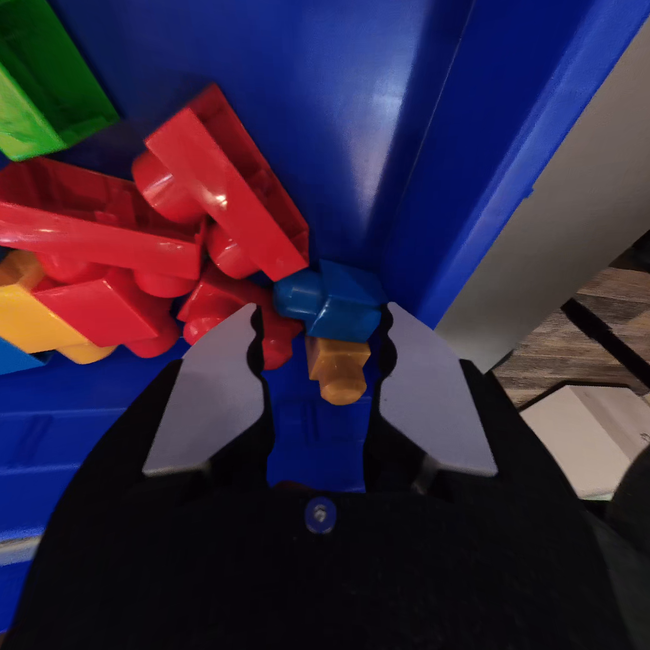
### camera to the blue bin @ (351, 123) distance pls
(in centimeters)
Its depth is about 10.9 cm.

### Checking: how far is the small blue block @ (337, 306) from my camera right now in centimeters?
Roughly 13.4 cm.

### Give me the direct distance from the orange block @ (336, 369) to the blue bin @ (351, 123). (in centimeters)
Around 11.4 cm.

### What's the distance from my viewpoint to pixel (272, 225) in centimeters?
Its depth is about 9.9 cm.

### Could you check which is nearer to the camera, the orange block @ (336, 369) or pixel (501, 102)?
Going with pixel (501, 102).

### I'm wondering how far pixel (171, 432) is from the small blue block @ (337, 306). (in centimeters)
About 8.7 cm apart.

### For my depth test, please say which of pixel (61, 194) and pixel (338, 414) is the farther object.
Pixel (338, 414), it's more distant.

